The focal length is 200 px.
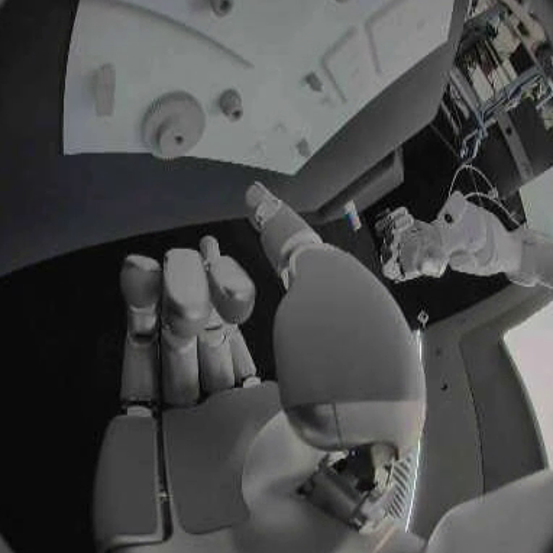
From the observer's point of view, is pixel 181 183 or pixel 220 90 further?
pixel 181 183

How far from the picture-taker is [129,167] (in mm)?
154

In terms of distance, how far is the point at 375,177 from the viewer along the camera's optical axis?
3.308ft

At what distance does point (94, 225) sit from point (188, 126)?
16.4 cm

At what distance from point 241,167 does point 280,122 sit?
0.272 ft

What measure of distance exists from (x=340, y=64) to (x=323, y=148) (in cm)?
19.6

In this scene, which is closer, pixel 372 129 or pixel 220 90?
pixel 220 90

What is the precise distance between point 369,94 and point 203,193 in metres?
0.306

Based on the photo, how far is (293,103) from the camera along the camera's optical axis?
206mm

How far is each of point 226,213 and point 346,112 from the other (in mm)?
276

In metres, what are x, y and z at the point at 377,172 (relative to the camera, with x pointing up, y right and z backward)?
(0.475, 0.592, -0.996)

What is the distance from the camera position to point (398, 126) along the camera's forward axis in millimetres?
439

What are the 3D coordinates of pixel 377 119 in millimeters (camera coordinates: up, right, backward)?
(277, 230, -351)

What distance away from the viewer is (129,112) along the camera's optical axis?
105 mm

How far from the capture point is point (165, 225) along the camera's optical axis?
11.19 inches

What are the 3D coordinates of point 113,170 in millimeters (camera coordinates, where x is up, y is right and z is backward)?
(86, -163, -142)

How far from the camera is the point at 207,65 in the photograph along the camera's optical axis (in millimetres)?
114

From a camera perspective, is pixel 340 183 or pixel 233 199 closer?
pixel 233 199

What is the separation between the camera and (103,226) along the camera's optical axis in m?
0.187

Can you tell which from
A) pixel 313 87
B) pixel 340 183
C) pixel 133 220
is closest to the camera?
pixel 313 87

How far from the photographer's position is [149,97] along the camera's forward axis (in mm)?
107

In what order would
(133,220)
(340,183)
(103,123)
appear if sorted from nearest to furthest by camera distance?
1. (103,123)
2. (133,220)
3. (340,183)

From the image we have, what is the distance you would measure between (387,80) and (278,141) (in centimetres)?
20.9
